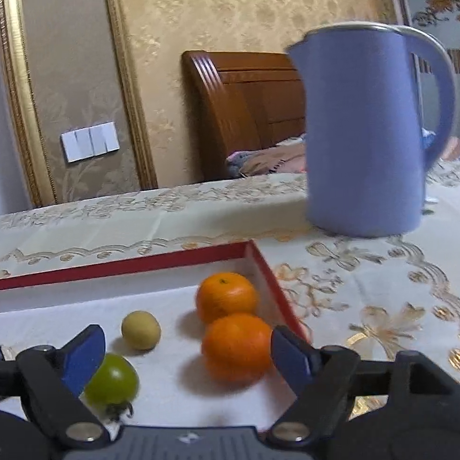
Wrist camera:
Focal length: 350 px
**Question:** Which direction, right or left in the image, do you nudge the lavender kettle near 370,130 to move it nearer the green tomato near 112,378?
**Answer:** left

**Question:** Which of the small yellow fruit near 141,330 or the lavender kettle near 370,130 would a wiper moving upward from the image's bottom border reach sooner?
**Answer:** the small yellow fruit

**Question:** On a mirror-reversed display of this view, which side of the small yellow fruit near 141,330 would the lavender kettle near 370,130 show up on, right or left?
**Answer:** left

**Question:** Which direction should the lavender kettle near 370,130 be pushed, toward the camera or away from the camera, so it ends up the same distance from the lens as the green tomato near 112,378?
**Answer:** toward the camera

**Question:** To touch the lavender kettle near 370,130, would the camera have to travel farther than the green tomato near 112,378 is from it?
**Answer:** yes

